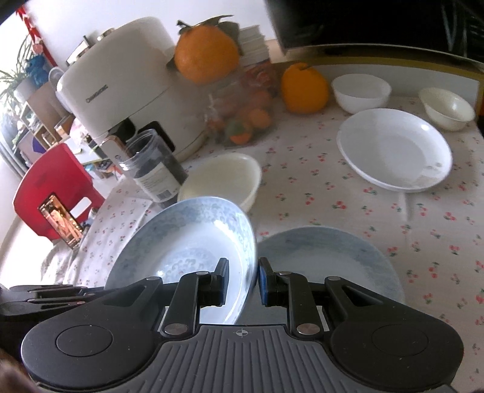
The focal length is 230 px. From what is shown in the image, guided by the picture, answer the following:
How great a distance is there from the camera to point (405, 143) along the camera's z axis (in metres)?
0.276

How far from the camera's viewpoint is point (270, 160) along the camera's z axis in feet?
1.130

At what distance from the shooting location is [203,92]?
0.335m

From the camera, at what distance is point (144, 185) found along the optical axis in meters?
0.309

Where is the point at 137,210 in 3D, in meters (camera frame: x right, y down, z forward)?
(-0.201, 0.004, 0.397)

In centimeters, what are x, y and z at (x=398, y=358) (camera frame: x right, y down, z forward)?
(3.9, 3.8, 3.7)

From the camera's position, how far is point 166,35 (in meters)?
0.327

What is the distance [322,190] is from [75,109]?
0.445 meters

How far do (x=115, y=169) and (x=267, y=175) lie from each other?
1.085 m

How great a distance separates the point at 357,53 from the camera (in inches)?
13.36

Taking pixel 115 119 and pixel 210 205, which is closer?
pixel 210 205

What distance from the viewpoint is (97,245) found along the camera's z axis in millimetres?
387

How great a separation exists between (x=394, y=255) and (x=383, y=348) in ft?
0.661

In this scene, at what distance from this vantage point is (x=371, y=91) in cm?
33.7

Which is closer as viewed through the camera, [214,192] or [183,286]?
[183,286]

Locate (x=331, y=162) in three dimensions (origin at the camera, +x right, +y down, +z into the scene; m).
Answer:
(0.128, -0.067, 0.305)

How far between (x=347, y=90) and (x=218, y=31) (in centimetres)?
25.5

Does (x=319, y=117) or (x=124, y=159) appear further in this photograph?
(x=319, y=117)

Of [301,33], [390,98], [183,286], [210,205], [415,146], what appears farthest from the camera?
[390,98]

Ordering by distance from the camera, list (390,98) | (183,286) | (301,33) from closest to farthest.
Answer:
1. (183,286)
2. (301,33)
3. (390,98)

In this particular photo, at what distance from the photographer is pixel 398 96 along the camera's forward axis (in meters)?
0.347

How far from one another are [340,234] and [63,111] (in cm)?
142.8

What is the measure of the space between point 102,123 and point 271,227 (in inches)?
13.43
